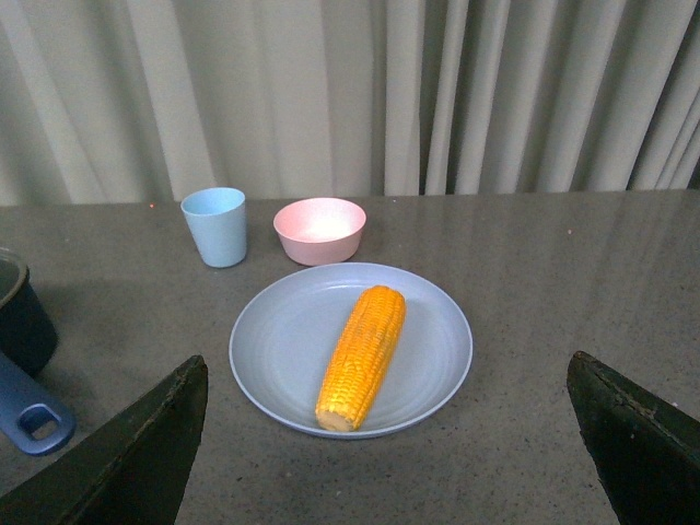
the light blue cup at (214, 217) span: 4.0 in
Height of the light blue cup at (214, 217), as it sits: 3.2 in
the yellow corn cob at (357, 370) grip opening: 1.8 in
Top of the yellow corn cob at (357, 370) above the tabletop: 2.0 in
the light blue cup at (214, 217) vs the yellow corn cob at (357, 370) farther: the light blue cup
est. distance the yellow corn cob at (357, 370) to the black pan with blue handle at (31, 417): 8.5 in
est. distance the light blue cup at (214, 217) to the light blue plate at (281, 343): 6.9 in
